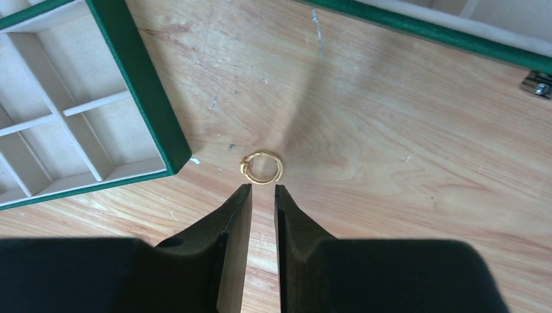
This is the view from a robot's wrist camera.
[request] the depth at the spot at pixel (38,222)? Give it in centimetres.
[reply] The depth of the spot at pixel (38,222) is 21.0 cm.
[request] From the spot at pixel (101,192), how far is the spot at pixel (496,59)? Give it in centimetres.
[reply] Straight-line distance, the spot at pixel (101,192) to the spot at pixel (496,59): 21.8 cm.
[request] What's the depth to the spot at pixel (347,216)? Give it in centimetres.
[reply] Looking through the camera, the spot at pixel (347,216) is about 17.5 cm away.
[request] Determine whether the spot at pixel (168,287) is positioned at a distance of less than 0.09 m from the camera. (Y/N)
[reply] Y.
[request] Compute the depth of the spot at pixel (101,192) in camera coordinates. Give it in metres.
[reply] The estimated depth of the spot at pixel (101,192) from the camera is 0.189 m.
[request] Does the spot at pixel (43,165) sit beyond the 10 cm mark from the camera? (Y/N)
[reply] Y.
